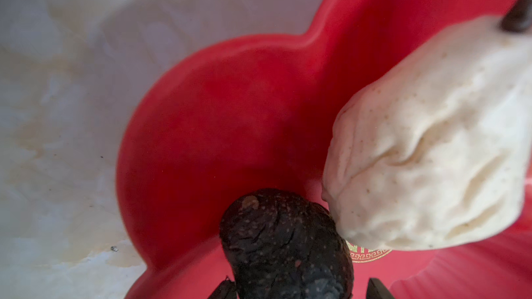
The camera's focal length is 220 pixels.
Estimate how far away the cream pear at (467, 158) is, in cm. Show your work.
Physical span ≈ 5.6 cm
Opposite edges: (409, 55), (506, 227)
Apparent span = √((506 - 409)² + (227 - 55)²) = 197 px
Depth = focal length · physical span / apparent span = 220 · 5.6 / 197 = 6.3 cm
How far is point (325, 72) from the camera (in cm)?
7.4
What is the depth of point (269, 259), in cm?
8.0
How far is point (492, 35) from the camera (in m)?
0.052
